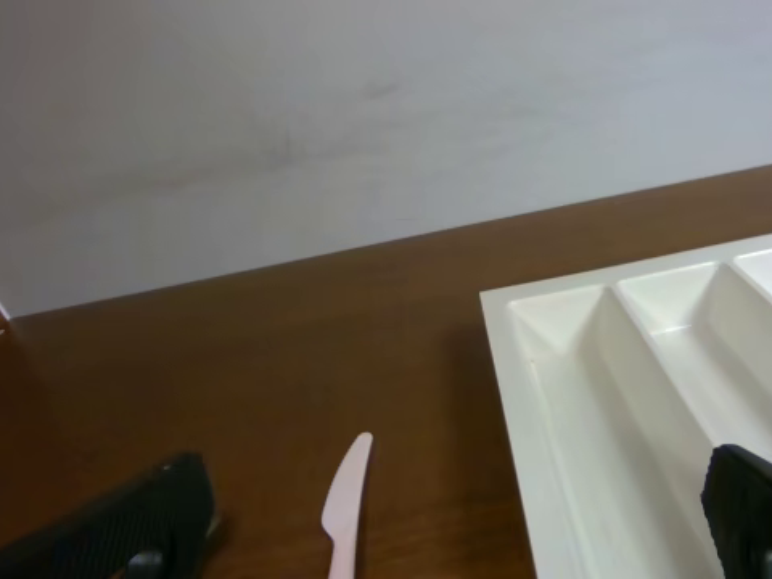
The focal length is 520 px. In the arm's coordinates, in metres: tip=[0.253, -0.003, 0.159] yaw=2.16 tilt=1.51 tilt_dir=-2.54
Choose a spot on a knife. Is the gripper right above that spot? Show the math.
Knife: pixel (341, 499)
Going straight down, the gripper lands: below the image
Error right in the image ≈ -0.103 m
Error up in the image ≈ 0.141 m
Image right, in the arm's axes = (cos(yaw), sin(yaw)) = (cos(2.16), sin(2.16)) = (-0.556, 0.831)
Image up, in the arm's axes = (-sin(yaw), cos(yaw)) = (-0.831, -0.556)
Move = error right · image right + error up · image up = -0.103 · (-0.556, 0.831) + 0.141 · (-0.831, -0.556) = (-0.060, -0.164) m
New position = tip + move = (0.253, -0.003) + (-0.060, -0.164) = (0.193, -0.167) m
Length of the move = √((-0.060)² + (-0.164)²) = 0.175 m
Lined up (within 0.02 m)? 0.175 ≥ 0.02, so no
